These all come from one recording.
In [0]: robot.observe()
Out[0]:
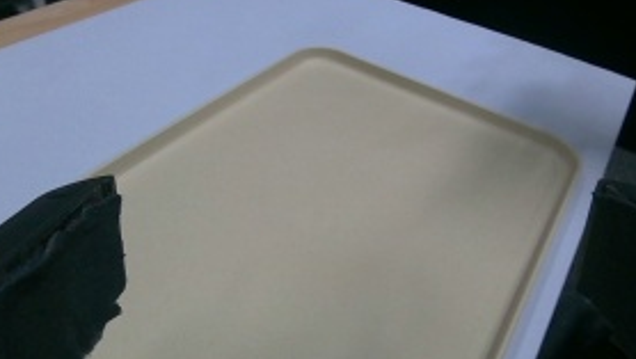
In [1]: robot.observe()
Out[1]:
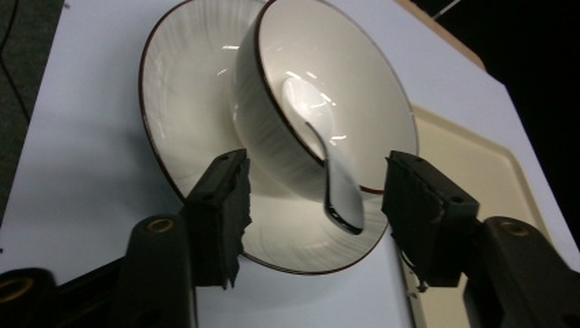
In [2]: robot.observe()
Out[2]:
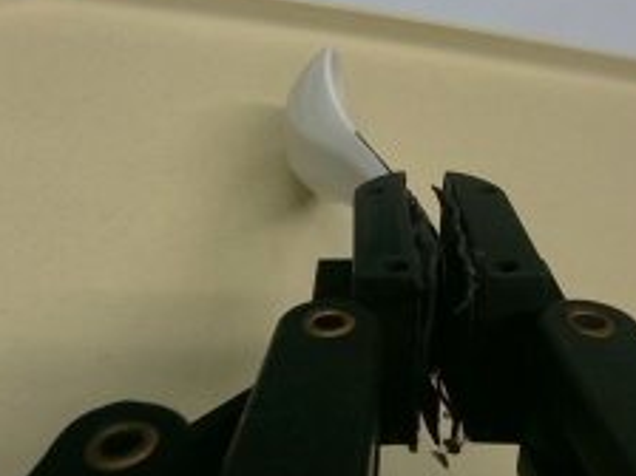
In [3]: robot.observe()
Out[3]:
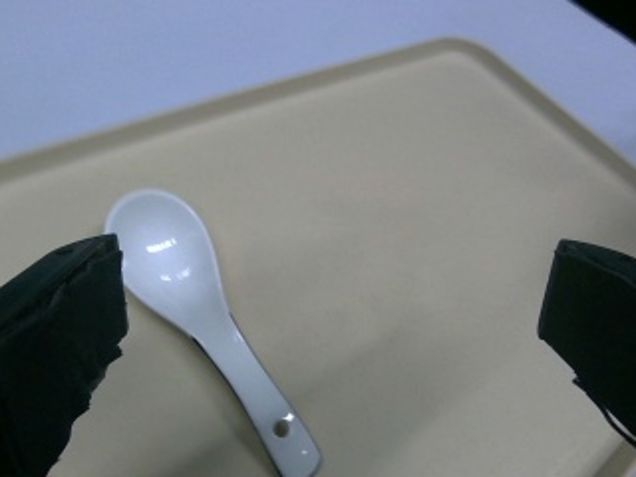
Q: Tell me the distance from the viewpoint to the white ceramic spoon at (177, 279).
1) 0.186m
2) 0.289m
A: 1) 0.186m
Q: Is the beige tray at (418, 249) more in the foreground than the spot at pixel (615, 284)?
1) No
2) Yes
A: 1) No
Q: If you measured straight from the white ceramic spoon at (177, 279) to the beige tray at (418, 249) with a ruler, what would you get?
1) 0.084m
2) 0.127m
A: 2) 0.127m
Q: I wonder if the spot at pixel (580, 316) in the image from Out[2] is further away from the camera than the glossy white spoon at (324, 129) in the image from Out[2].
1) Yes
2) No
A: 2) No
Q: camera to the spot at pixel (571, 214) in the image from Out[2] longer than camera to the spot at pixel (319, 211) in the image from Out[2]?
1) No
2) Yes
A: 2) Yes
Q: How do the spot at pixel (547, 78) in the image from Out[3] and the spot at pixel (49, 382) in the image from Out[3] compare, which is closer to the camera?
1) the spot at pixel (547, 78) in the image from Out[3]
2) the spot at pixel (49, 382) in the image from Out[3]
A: 2) the spot at pixel (49, 382) in the image from Out[3]
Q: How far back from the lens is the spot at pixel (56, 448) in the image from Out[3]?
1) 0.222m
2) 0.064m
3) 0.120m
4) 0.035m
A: 2) 0.064m
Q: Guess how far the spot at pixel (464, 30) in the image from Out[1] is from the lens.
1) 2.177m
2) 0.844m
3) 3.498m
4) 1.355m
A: 4) 1.355m
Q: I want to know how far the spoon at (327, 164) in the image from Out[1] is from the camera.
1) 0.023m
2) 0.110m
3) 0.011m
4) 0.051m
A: 2) 0.110m
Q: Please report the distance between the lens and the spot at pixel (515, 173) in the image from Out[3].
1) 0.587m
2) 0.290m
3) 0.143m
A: 2) 0.290m
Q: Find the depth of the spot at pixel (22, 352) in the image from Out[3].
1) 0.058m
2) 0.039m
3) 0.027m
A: 1) 0.058m
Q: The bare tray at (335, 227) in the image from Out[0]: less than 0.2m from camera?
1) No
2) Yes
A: 1) No
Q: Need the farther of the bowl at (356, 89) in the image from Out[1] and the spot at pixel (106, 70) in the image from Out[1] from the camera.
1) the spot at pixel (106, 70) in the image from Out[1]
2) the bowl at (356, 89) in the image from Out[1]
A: 2) the bowl at (356, 89) in the image from Out[1]
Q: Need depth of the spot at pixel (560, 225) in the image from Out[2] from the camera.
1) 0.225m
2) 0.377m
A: 1) 0.225m
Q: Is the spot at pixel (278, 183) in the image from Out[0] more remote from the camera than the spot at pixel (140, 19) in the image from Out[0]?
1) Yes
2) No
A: 2) No
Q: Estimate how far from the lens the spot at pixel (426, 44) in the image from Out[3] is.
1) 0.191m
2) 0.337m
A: 2) 0.337m
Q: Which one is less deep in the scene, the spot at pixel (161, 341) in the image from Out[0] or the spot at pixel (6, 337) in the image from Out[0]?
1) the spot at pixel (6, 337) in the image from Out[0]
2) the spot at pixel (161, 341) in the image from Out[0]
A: 1) the spot at pixel (6, 337) in the image from Out[0]
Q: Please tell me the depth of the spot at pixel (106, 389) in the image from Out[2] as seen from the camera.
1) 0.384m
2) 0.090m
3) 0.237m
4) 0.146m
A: 4) 0.146m
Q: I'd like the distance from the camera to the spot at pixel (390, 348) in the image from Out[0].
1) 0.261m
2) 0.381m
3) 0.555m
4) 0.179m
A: 1) 0.261m
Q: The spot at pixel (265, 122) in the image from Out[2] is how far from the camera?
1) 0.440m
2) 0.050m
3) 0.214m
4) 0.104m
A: 3) 0.214m
